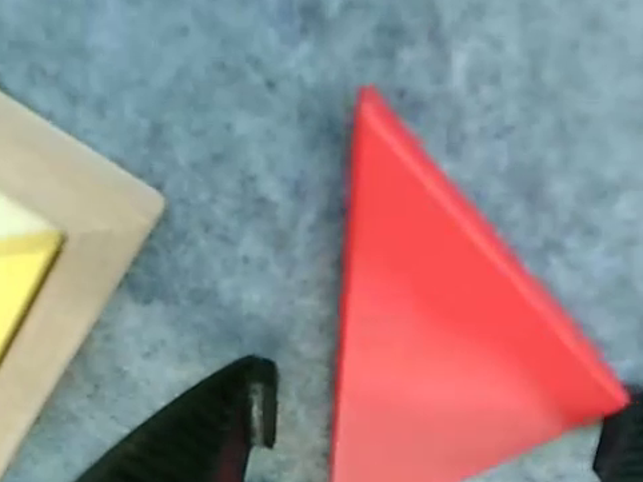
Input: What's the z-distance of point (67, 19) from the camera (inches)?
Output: 3.4 in
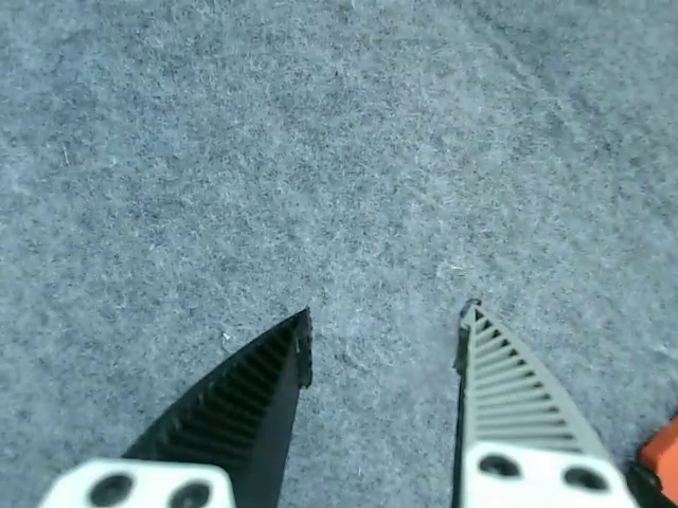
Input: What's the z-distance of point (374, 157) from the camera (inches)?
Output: 7.2 in
